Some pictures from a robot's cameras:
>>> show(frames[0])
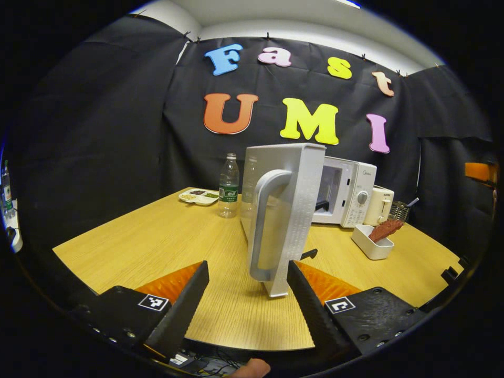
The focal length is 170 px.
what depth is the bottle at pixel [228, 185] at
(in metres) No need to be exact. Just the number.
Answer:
0.48
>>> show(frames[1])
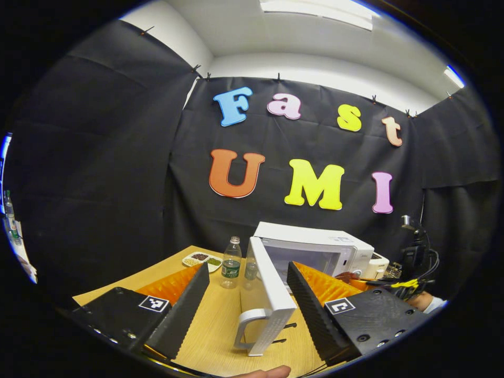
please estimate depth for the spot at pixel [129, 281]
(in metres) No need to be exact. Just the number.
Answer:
0.34
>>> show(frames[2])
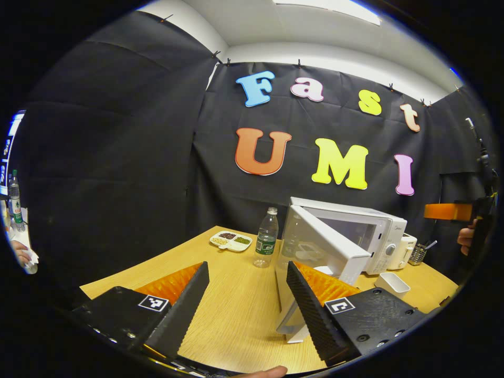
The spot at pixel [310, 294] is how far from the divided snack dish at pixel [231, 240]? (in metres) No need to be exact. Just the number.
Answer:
0.57
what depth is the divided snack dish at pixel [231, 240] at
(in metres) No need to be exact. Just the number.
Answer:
0.62
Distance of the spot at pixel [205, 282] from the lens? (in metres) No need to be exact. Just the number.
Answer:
0.12
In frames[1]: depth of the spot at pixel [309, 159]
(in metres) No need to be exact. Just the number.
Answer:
0.91
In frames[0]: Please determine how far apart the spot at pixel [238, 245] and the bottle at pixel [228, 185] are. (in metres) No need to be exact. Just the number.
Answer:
0.20
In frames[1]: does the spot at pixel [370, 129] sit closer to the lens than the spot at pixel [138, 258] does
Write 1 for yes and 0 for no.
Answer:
0
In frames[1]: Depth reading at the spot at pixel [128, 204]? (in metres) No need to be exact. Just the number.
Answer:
0.65
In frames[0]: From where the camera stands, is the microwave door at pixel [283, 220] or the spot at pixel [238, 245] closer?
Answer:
microwave door at pixel [283, 220]
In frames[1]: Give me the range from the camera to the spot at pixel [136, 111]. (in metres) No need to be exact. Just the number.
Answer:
0.61
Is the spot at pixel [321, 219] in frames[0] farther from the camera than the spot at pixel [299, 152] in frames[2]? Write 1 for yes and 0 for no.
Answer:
0
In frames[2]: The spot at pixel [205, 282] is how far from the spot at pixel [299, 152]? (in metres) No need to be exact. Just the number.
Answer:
0.87
